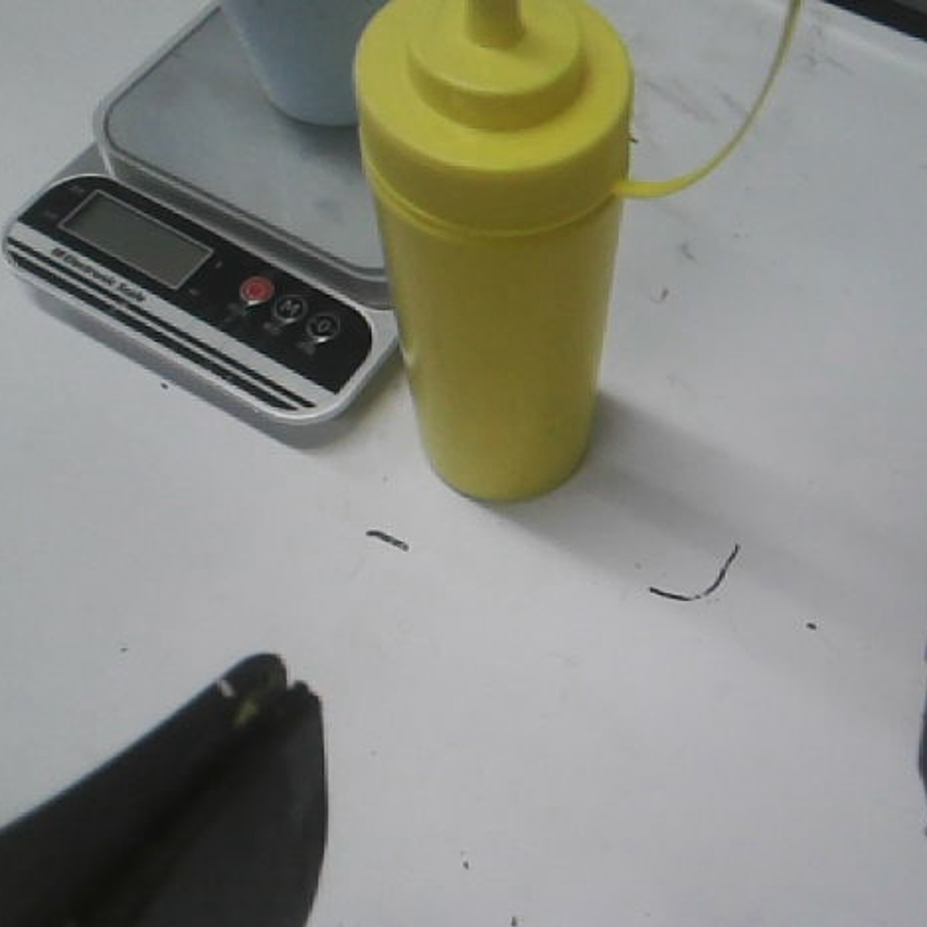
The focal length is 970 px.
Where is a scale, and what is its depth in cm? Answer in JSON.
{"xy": [210, 238], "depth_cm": 36.0}
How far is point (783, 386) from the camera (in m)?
0.379
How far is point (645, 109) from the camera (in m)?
0.442
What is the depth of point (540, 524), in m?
0.343
